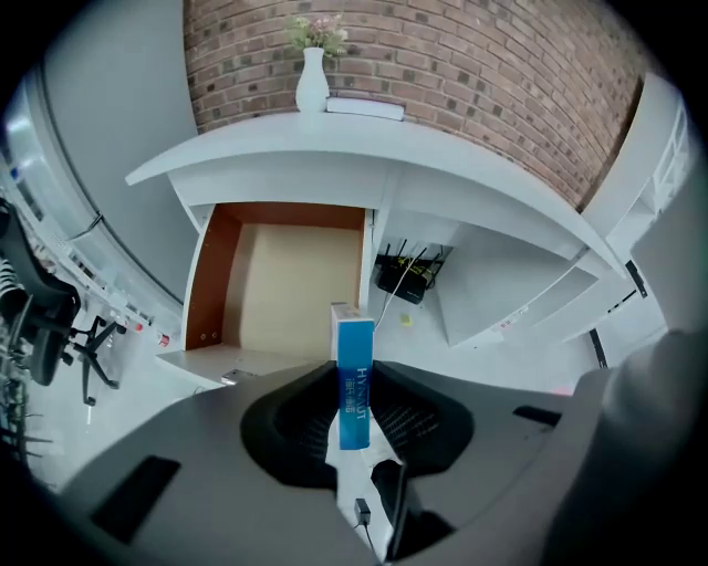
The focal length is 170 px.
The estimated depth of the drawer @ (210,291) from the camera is 284mm.
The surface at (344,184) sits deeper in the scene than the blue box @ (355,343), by 77mm.
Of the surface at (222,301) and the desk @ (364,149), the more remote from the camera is the surface at (222,301).
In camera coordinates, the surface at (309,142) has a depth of 108mm.
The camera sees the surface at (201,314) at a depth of 258mm.
